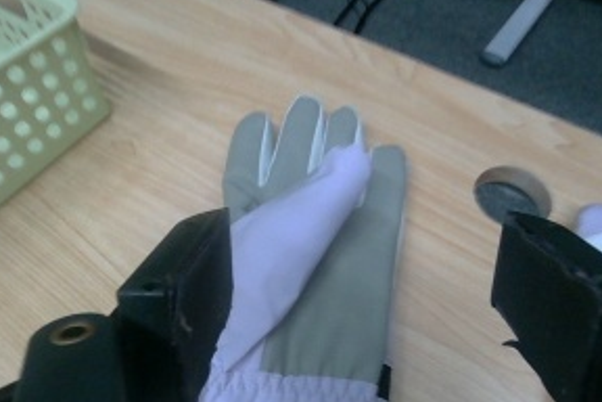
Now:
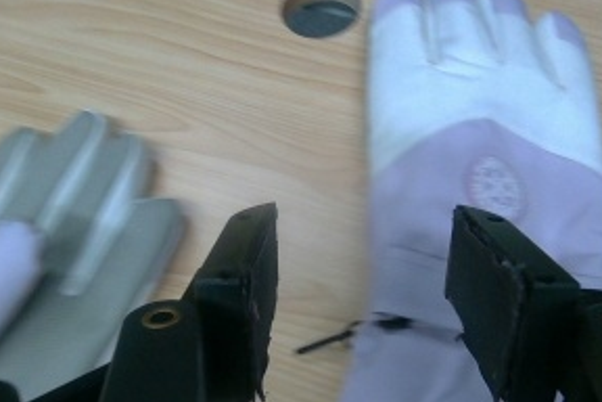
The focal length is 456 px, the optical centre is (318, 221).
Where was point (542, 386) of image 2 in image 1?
on the gripper
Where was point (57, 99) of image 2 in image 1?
hidden
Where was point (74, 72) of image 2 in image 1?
hidden
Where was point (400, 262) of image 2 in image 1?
out of view
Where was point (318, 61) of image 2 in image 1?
hidden
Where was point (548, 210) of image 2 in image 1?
out of view
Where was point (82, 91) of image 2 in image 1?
hidden
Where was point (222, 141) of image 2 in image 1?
[414, 311]
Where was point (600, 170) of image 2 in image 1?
out of view
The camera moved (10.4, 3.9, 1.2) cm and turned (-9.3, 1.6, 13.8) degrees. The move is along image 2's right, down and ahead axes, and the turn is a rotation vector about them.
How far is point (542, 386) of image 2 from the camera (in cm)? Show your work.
Same point in image 1: it moves with the camera, so can't triangulate
Estimated depth ~ 7.4 cm
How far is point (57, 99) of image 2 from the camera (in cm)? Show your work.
Same point in image 1: hidden, so can't triangulate
Estimated depth ~ 26.7 cm
